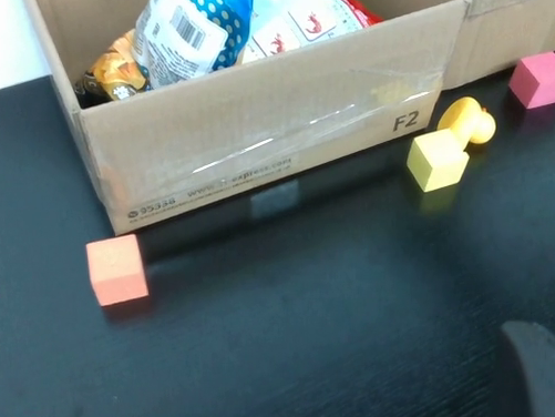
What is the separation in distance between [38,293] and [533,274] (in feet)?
1.31

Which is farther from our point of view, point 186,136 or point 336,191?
point 336,191

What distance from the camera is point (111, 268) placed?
19.89 inches

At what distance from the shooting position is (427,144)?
0.60 metres

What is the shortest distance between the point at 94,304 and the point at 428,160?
1.003 feet

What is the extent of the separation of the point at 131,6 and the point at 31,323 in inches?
11.94

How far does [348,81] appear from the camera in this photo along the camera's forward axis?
20.82 inches

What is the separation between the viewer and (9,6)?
597 mm

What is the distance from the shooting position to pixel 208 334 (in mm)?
514

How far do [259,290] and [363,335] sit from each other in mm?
90

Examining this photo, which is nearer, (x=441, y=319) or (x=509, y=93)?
(x=441, y=319)

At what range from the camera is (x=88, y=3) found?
607 mm

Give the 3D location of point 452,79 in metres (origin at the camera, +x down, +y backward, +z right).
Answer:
(-0.127, -0.658, 0.172)

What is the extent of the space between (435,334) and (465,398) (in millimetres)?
52

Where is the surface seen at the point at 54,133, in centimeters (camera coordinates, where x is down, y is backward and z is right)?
(-7.0, -63.2, -20.8)

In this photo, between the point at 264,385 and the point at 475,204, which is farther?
the point at 475,204

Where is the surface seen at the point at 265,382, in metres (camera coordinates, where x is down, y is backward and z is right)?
(0.127, -0.493, -0.009)

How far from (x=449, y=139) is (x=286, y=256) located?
0.19 metres

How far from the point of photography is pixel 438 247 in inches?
22.31

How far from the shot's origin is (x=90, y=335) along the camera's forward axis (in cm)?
51.2

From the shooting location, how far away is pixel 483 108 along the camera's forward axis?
668 mm
